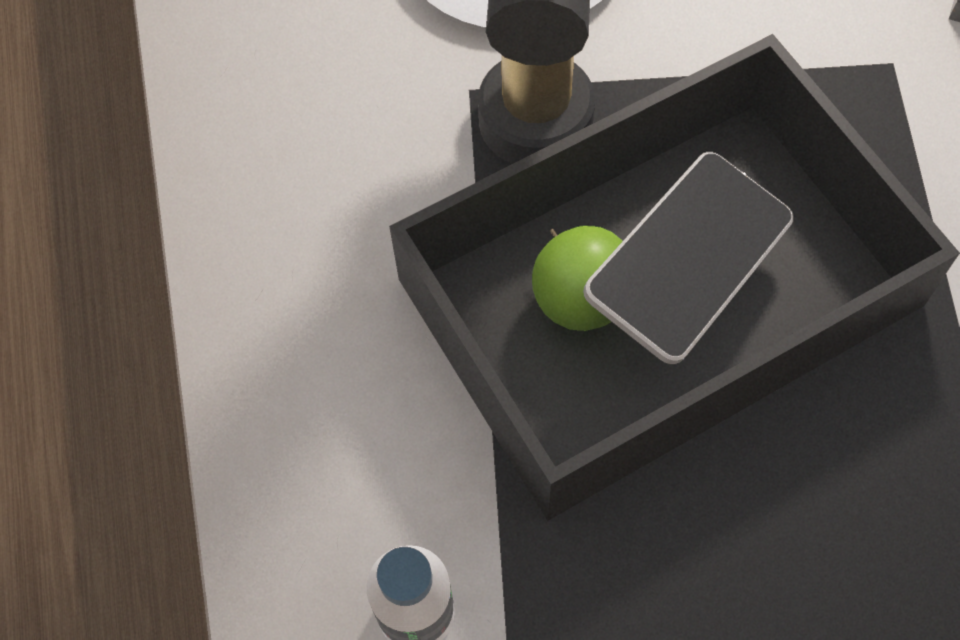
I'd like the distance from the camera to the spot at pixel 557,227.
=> About 878 millimetres.
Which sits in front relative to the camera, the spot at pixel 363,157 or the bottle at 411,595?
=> The bottle at 411,595.
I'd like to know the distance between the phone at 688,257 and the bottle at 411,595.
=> About 282 millimetres.
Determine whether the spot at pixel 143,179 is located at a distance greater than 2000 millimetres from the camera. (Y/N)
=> N.
